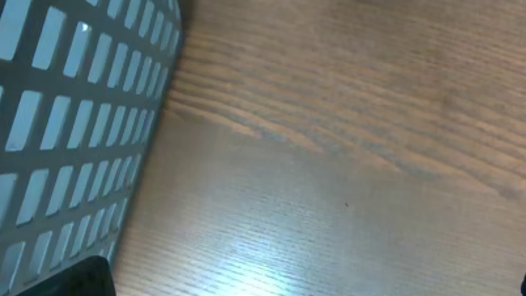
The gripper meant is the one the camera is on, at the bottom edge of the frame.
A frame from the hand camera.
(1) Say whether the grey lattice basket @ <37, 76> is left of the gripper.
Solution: yes
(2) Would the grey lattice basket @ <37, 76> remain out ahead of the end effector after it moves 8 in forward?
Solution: no
